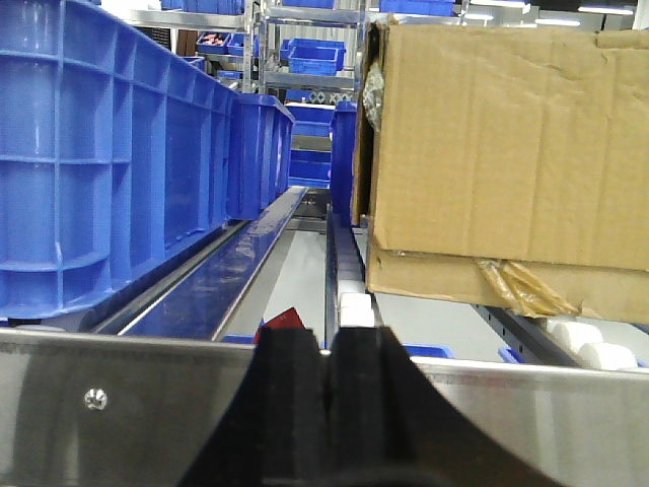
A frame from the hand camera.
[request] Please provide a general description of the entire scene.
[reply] The photo shows a metal rack or conveyor with rails and white rollers, holding blue plastic containers on the left and a worn cardboard box on the right. Further blue bins sit on metal shelving in the background beneath ceiling lights. A dark, blurry shape, probably part of the gripper, appears at the bottom centre.
[request] How far from the camera would you say the cardboard box at (507, 142) is?
[reply] Close to 34.1 cm.
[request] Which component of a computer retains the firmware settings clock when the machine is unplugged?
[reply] The CMOS battery.
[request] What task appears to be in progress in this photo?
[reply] The gripper appears to be approaching a rack of containers, possibly to handle one of them.
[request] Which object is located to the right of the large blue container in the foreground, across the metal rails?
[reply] A brown cardboard box is located to the right of the blue container.
